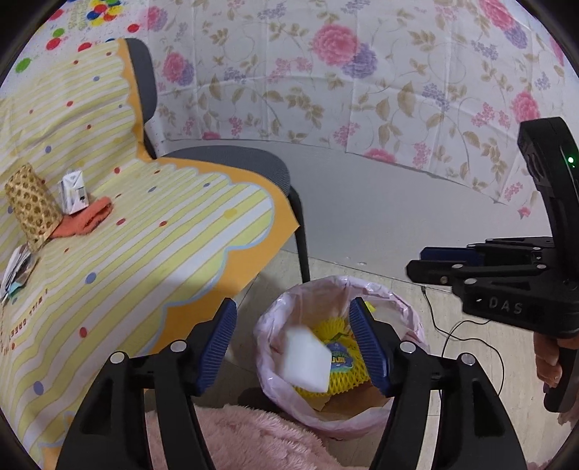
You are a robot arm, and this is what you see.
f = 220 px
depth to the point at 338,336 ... 376 millimeters
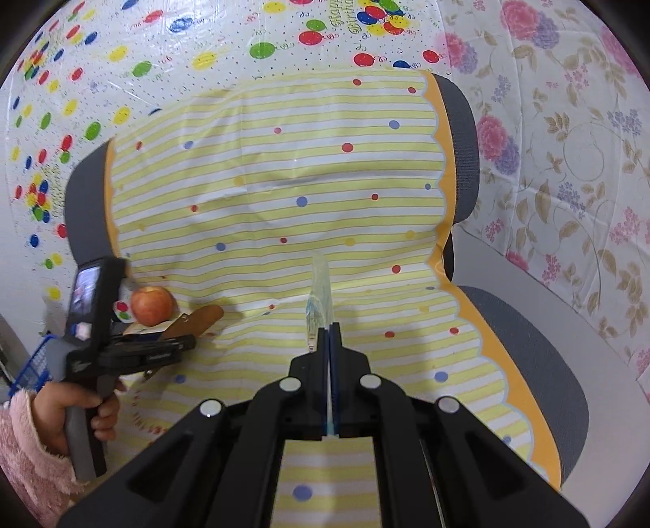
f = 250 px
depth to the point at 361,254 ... 375 millimeters
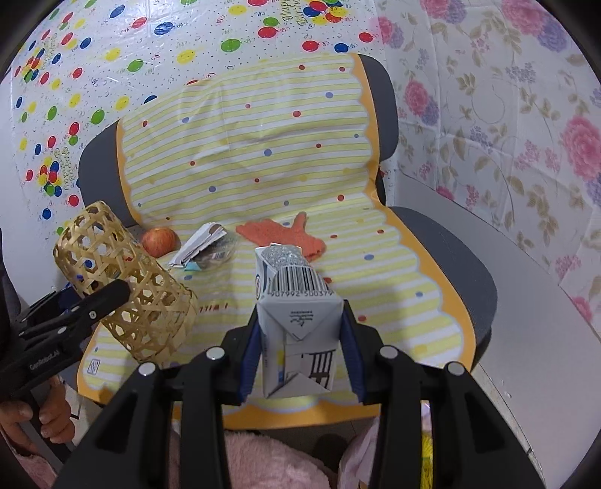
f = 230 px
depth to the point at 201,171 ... 411 millimeters
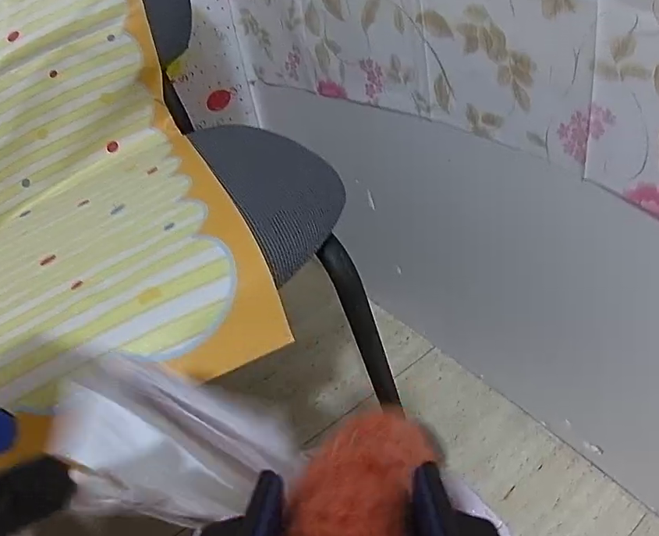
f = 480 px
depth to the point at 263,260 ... 291 millimeters
